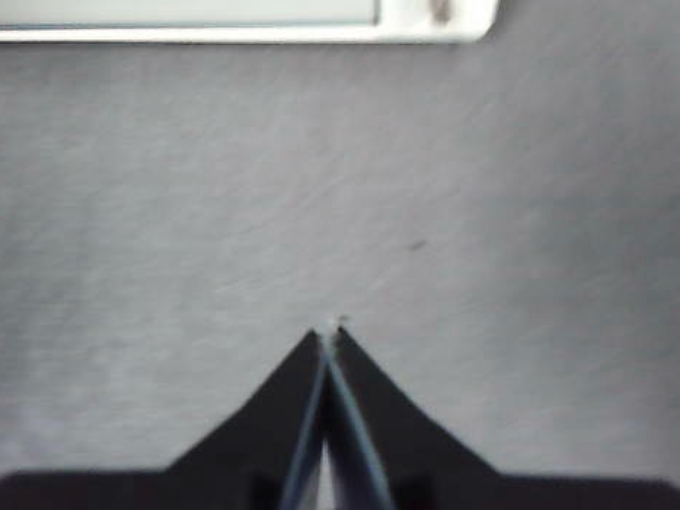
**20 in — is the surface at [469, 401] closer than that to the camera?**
Yes

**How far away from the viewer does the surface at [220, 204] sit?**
37.9 cm

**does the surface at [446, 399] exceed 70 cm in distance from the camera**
No

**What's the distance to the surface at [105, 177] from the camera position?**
38.8 cm

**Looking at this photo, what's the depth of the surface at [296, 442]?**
8.7 cm

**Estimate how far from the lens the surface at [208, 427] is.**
33.9 cm

